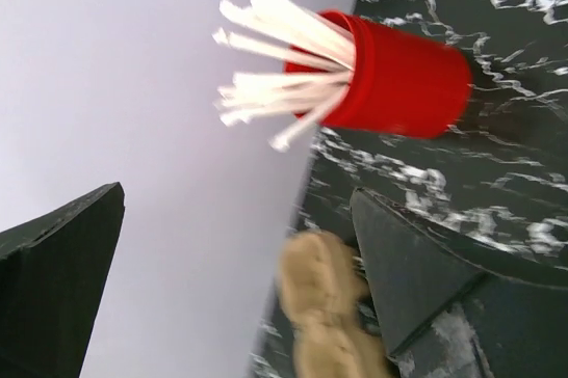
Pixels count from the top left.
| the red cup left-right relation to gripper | Right |
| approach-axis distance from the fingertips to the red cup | 7.8 inches |
